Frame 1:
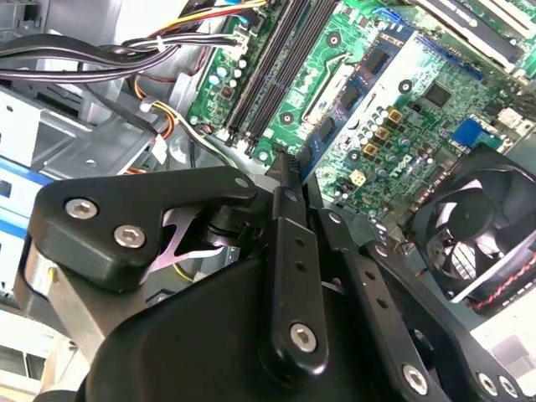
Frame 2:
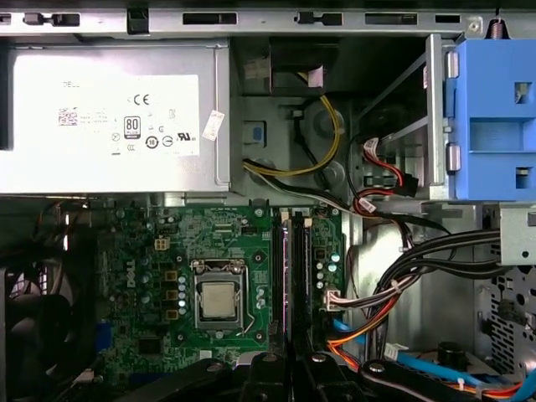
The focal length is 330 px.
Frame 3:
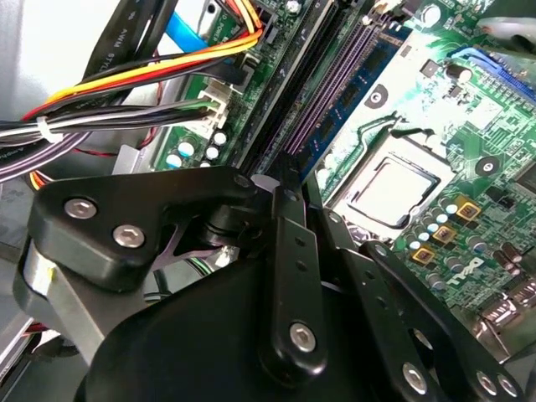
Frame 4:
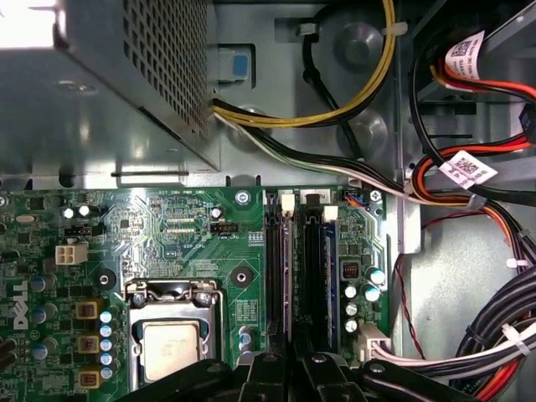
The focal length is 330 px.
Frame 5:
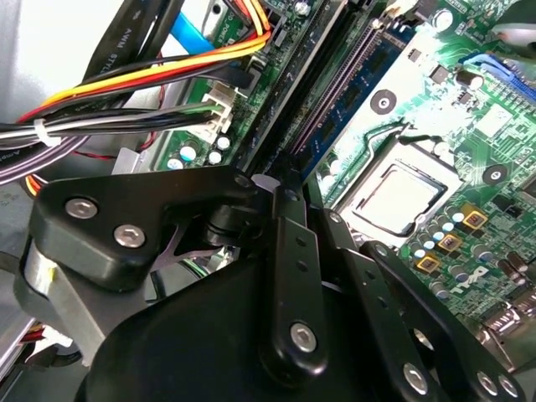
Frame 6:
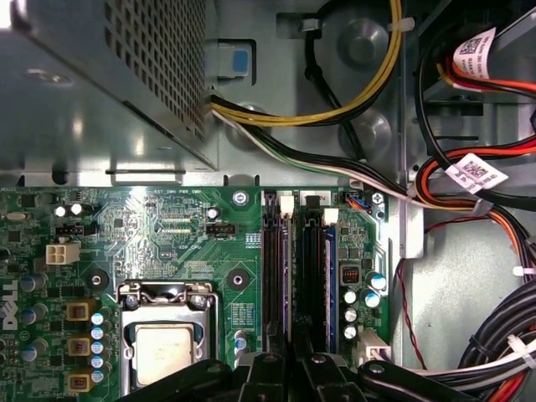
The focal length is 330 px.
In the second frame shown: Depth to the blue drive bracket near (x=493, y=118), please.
16.5 centimetres.
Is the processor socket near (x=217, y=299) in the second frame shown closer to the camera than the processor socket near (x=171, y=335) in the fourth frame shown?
No.
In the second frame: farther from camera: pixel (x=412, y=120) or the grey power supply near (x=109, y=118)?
Pixel (x=412, y=120).
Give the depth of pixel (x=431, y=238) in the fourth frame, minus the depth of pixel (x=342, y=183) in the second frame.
-13.0 centimetres.
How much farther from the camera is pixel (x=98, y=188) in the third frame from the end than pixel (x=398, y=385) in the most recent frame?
9.9 centimetres.
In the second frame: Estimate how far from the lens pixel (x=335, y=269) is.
31.1 centimetres.
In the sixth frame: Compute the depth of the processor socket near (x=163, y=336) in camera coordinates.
16.9 centimetres.
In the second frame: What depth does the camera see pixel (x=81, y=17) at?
16.4 centimetres.
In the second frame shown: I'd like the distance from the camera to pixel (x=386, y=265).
33.4 centimetres.
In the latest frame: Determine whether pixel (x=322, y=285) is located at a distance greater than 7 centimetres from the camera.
Yes.
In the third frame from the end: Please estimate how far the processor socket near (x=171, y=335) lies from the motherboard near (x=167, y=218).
6.2 centimetres.
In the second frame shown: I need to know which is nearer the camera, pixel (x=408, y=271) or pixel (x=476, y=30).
Pixel (x=476, y=30).
